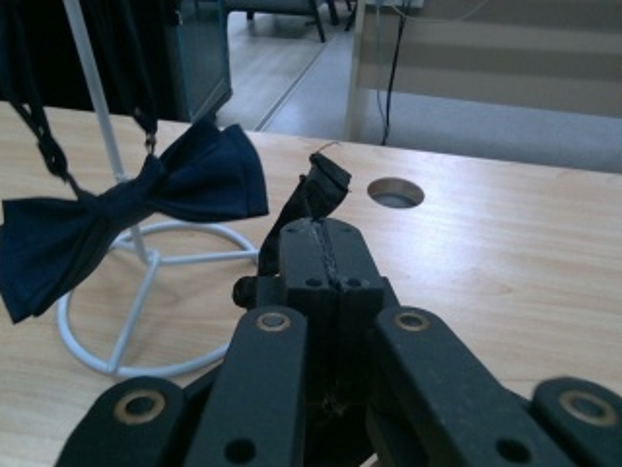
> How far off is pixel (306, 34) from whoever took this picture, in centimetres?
310.7 centimetres
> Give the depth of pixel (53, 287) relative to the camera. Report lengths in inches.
6.2 inches
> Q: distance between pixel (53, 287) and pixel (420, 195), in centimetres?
29.9 centimetres
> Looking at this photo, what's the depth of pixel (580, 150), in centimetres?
184.2 centimetres
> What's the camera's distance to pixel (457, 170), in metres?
0.412 metres
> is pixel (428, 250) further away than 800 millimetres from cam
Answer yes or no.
no
